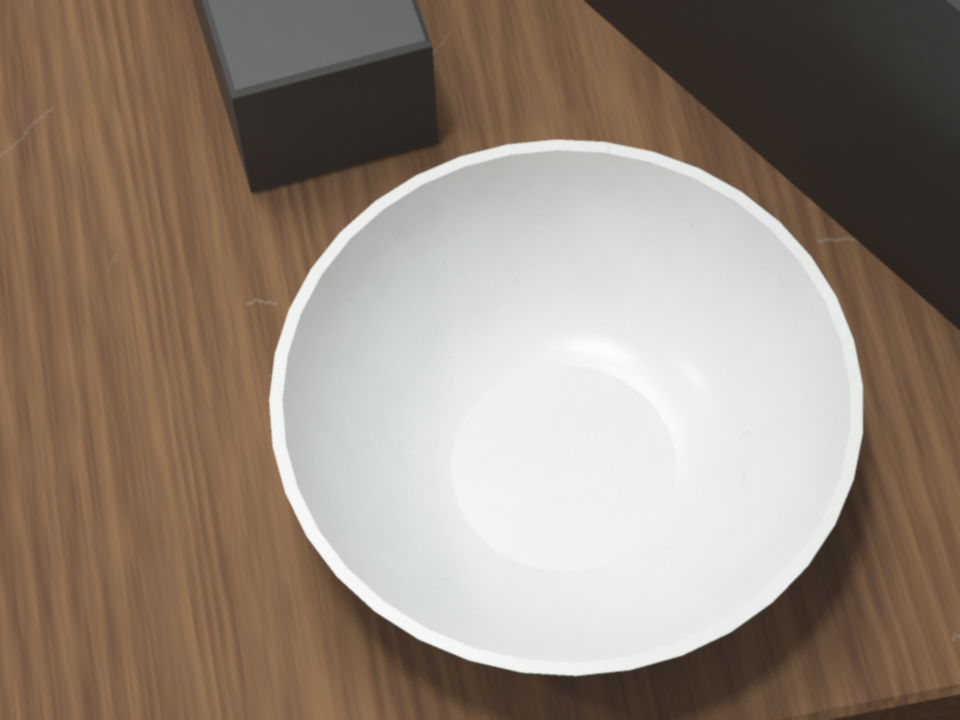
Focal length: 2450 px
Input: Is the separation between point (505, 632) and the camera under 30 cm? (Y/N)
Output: N
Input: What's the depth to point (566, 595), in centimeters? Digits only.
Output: 61.0
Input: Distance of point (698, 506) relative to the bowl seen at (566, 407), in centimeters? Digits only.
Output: 4.3
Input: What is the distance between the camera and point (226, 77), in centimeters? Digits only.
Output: 62.8
